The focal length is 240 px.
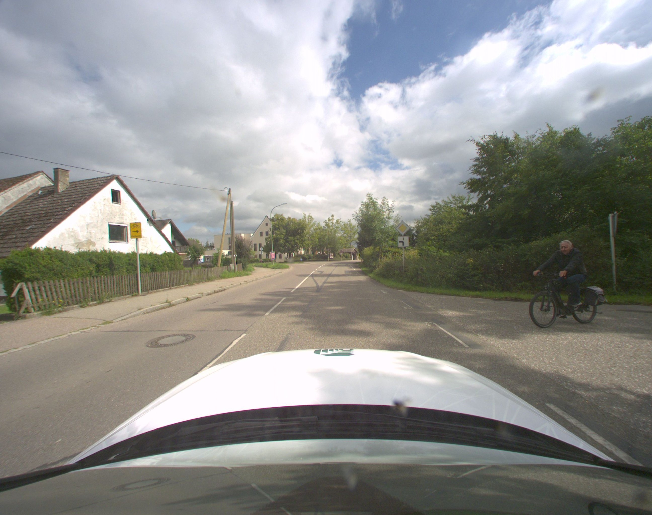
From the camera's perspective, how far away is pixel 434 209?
83.7ft

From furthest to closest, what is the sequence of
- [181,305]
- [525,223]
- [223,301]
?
[525,223], [223,301], [181,305]

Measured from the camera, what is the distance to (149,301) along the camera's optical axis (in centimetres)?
844

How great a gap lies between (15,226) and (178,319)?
1673 cm

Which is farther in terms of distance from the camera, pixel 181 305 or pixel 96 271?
pixel 96 271

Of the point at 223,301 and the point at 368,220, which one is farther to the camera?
the point at 368,220

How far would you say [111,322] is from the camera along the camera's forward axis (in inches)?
233

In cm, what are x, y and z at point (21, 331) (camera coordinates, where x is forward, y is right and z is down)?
(509, -646, 156)

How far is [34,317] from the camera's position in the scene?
6308mm

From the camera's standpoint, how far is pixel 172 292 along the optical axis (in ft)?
34.4

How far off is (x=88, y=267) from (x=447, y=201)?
87.5ft

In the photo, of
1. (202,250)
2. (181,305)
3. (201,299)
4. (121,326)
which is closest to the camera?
(121,326)

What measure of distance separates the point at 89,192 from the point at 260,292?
13.3 meters

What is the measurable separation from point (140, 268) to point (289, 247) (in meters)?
41.8

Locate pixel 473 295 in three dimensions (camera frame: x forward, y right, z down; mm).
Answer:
(9147, 5357, 1475)

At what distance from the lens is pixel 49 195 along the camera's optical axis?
16391 mm

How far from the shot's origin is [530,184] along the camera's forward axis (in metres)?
11.1

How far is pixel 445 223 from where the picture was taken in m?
22.5

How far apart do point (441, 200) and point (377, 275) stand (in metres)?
13.7

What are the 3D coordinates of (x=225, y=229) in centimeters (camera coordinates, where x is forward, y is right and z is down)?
(2279, -979, -247)

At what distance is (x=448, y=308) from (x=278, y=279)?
479 inches

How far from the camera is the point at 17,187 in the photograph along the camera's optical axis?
1658 cm

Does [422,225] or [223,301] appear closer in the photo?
[223,301]
